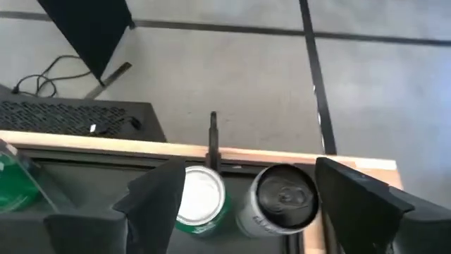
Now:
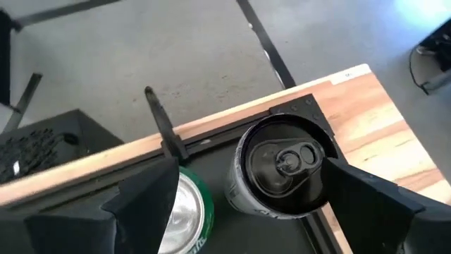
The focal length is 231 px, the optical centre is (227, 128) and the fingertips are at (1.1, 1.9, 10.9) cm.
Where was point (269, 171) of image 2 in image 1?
[271, 196]
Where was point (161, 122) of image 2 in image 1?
[213, 139]
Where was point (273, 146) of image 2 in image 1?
[280, 183]
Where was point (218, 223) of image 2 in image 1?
[218, 239]
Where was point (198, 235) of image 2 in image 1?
[211, 219]
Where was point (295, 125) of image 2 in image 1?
[300, 177]
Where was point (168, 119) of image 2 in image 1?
[217, 139]
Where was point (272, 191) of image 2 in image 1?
[271, 209]
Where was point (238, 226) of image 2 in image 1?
[233, 243]
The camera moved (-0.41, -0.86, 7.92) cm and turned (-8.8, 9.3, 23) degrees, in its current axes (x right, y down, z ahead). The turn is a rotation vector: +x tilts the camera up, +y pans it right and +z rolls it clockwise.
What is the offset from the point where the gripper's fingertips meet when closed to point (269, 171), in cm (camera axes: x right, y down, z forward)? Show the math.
In image 1: (271, 196)
Lens distortion: small
Corrected for the turn = (271, 196) rotated by (8.8, -9.3, -23) degrees = (248, 145)
Parallax in y = 145 - 171 = -26 px
Pixels from centre = 145 - 128 = 17 px
Depth = (focal length * move down - pixels from centre * move ahead) / parallax = (231 * (-0.86) - 17 * 7.92) / (-26) = (-198.66 - 134.64) / (-26) = -333.3 / (-26) = 12.8 cm
Right of the camera = (x - centre x) * depth / focal length = (269 - 227) * 12.8 / 231 = 2.3 cm
Down from the camera = (y - centre y) * depth / focal length = (171 - 128) * 12.8 / 231 = 2.4 cm
Offset = (right, down, depth) - fingertips = (2.3, 2.4, 12.8) - (1.1, 1.9, 10.9) = (1.2, 0.5, 1.9) cm
Between the fingers? no
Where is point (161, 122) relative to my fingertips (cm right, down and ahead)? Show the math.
In image 1: (213, 139)
Lens distortion: small, but the parallax is too slight for a reliable depth
Estimated depth ≈ 25.5 cm
Right of the camera = (x - centre x) * depth / focal length = (161 - 227) * 25.5 / 231 = -7.3 cm
Down from the camera = (y - centre y) * depth / focal length = (122 - 128) * 25.5 / 231 = -0.7 cm
Offset = (right, down, depth) - fingertips = (-7.3, -0.7, 25.5) - (1.1, 1.9, 10.9) = (-8.4, -2.6, 14.6) cm
Between the fingers? no
